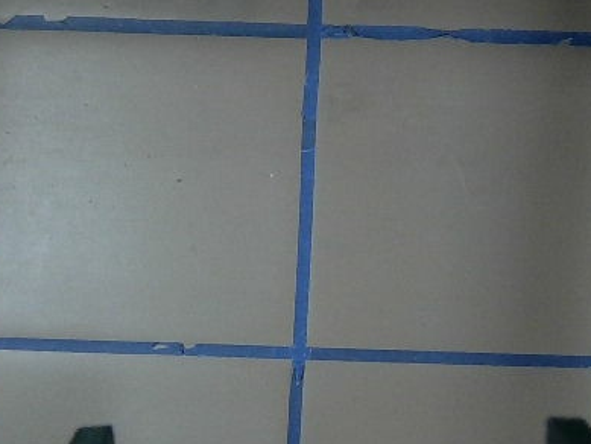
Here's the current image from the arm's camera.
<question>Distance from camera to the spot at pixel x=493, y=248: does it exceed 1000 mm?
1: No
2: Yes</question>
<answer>1</answer>
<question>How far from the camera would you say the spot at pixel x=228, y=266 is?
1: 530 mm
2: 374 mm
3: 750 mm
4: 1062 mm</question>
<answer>1</answer>
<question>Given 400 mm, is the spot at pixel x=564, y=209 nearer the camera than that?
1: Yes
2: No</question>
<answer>2</answer>
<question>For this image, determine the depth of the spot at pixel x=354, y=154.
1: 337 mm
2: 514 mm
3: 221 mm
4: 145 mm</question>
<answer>2</answer>
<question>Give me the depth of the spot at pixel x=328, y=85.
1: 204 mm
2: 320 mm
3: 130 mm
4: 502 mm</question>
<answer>4</answer>
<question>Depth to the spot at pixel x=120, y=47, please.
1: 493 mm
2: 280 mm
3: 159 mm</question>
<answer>1</answer>
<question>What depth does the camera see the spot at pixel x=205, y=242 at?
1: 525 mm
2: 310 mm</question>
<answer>1</answer>
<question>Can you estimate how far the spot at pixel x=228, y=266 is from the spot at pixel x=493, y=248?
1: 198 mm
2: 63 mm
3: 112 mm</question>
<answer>1</answer>
